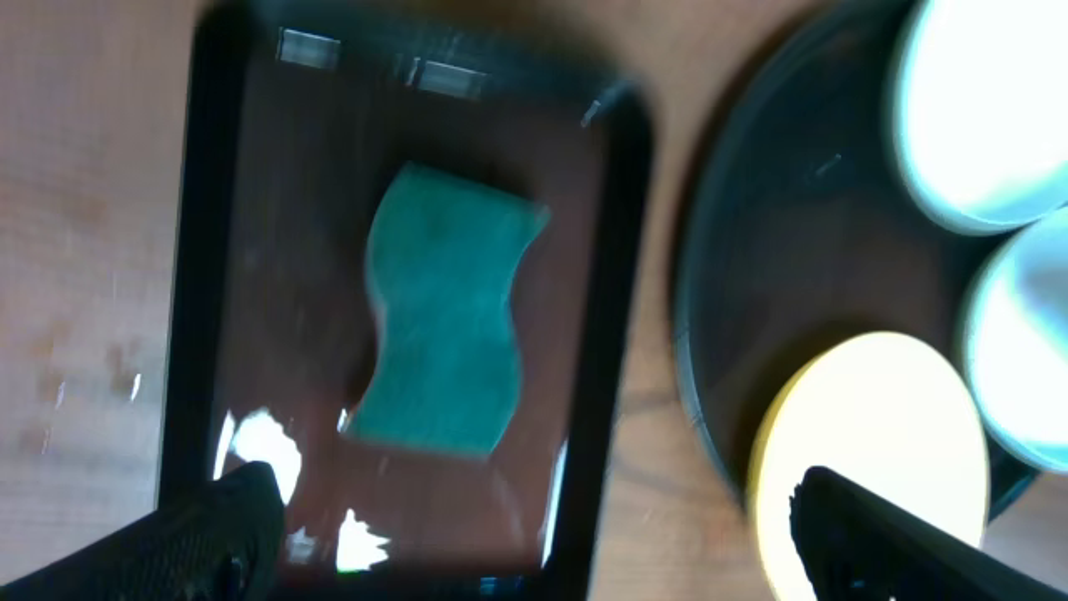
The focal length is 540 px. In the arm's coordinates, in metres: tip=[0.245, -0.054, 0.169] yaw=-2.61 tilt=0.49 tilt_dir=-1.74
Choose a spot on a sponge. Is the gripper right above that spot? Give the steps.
Sponge: pixel (444, 309)
Where the gripper would land: (424, 350)
Error right in the image ~ 0.009 m
Error up in the image ~ 0.018 m
Image right, in the arm's axes = (cos(yaw), sin(yaw)) = (cos(-2.61), sin(-2.61)) = (-0.862, -0.507)
Image up, in the arm's axes = (-sin(yaw), cos(yaw)) = (0.507, -0.862)
Move = error right * image right + error up * image up = 0.009 * (-0.862, -0.507) + 0.018 * (0.507, -0.862) = (0.001, -0.020) m
Target = tip + move = (0.245, -0.054) + (0.001, -0.020) = (0.246, -0.074) m
Length of the move = sqrt(0.001**2 + (-0.020)**2) = 0.02002 m
Lined up (within 0.02 m)? 0.02002 >= 0.02, so no
